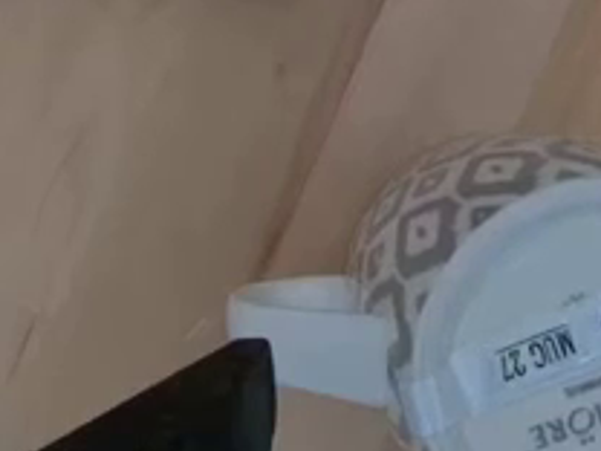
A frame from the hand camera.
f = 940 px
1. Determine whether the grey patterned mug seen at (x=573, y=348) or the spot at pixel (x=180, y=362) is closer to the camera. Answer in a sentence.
The grey patterned mug seen at (x=573, y=348) is nearer the lens.
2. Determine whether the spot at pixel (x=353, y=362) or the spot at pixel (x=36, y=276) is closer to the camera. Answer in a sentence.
The spot at pixel (x=353, y=362) is nearer the lens.
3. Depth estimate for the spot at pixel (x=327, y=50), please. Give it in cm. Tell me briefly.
24.9cm, roughly.
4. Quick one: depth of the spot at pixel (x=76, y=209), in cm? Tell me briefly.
25.5cm.
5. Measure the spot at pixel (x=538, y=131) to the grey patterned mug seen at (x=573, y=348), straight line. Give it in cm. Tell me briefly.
Just about 11.0cm.
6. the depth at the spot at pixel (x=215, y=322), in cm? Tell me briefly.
Roughly 25.5cm from the viewpoint.
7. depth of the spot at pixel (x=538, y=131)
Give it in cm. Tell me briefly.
About 24.7cm.
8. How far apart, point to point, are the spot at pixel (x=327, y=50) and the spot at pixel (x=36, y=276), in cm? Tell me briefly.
Close to 9.5cm.
